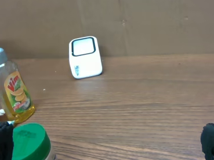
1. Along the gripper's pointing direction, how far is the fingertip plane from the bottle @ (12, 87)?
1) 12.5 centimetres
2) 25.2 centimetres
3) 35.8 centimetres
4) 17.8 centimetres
2
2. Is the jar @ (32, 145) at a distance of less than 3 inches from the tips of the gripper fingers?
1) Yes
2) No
2
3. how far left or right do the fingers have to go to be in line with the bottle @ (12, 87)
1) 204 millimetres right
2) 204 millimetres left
2
